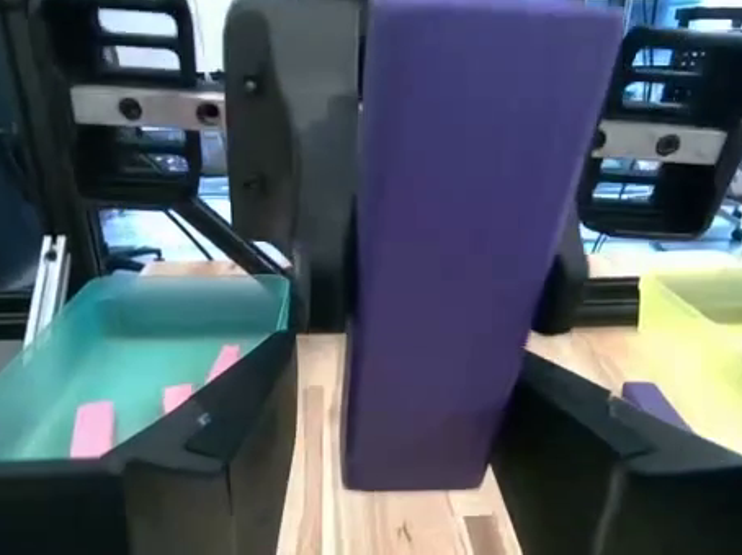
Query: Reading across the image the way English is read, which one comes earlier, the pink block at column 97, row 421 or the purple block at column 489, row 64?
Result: the pink block
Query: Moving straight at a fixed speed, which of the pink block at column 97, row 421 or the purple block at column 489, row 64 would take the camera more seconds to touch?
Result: the pink block
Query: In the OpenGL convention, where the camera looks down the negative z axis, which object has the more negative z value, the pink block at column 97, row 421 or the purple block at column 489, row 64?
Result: the pink block
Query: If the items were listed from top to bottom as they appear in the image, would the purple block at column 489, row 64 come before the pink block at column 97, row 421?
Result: yes
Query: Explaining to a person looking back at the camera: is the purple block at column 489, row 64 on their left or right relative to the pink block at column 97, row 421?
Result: left
